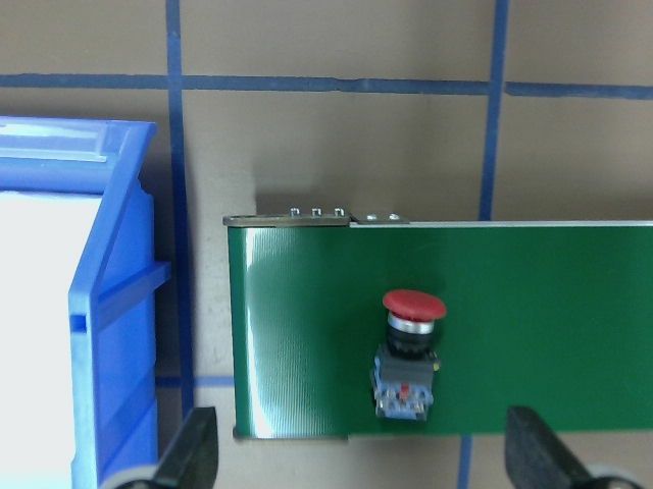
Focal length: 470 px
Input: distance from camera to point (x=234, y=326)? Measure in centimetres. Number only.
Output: 32.4
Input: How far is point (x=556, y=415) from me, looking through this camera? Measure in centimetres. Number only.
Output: 33.7
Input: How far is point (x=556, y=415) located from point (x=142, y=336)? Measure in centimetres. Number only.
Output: 30.7
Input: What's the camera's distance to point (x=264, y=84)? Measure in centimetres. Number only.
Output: 35.8
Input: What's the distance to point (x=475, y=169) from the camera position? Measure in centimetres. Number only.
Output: 37.4
